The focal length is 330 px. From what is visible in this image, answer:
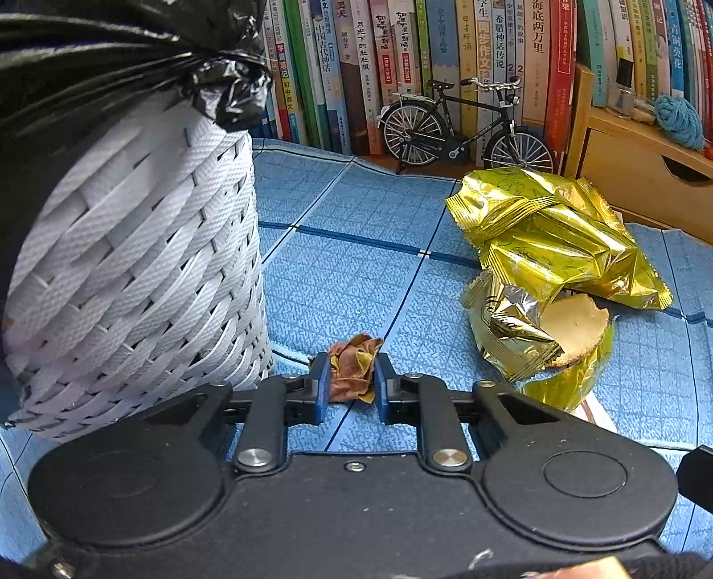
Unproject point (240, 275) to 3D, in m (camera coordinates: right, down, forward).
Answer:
(-0.043, -0.002, 0.121)

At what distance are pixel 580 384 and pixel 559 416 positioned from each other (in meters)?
0.067

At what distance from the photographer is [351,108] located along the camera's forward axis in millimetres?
323

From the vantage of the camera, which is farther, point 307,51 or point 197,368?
point 307,51

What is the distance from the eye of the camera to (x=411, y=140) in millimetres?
297

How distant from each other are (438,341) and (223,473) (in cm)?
14.7

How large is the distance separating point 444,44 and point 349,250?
216mm

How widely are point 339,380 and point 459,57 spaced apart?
0.951 ft

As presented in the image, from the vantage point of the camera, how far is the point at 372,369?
160 mm

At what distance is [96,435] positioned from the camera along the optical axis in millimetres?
54

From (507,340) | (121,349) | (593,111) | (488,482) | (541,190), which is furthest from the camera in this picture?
(593,111)

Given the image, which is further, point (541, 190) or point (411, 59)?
point (411, 59)

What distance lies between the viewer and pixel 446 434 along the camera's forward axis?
6.8 centimetres

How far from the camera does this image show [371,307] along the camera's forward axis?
20.4cm

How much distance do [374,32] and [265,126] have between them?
0.162m

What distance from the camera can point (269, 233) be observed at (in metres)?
0.268

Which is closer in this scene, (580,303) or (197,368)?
(197,368)

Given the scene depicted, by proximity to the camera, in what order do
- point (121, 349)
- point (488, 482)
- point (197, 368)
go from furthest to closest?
point (197, 368), point (121, 349), point (488, 482)

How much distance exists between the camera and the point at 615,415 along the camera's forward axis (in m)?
0.129

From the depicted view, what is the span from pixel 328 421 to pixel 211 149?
0.438 ft

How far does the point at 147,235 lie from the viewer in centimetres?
6.7

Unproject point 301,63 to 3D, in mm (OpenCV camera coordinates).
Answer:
(-55, -228, 291)

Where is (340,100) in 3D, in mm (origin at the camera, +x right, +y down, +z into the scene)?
(-15, -193, 318)
